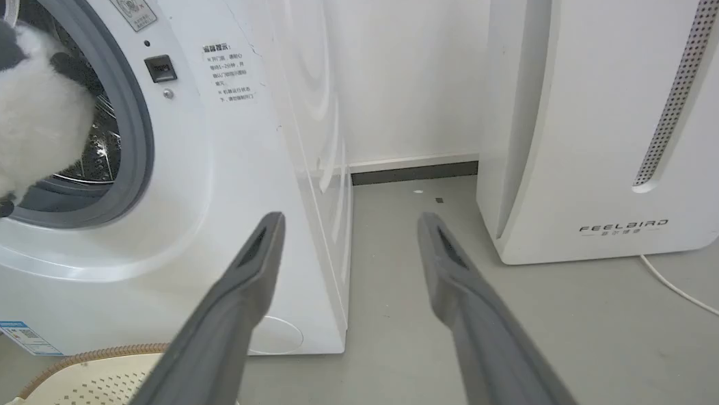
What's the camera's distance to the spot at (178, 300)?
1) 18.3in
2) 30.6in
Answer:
1)
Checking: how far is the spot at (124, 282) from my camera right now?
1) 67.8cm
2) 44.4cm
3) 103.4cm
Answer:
2)
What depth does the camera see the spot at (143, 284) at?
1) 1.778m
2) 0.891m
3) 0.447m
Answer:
3)
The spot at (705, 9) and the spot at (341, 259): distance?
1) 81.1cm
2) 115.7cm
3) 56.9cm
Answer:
3)
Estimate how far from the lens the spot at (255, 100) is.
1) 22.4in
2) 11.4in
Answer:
2)
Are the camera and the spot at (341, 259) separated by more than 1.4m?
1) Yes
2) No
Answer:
2)
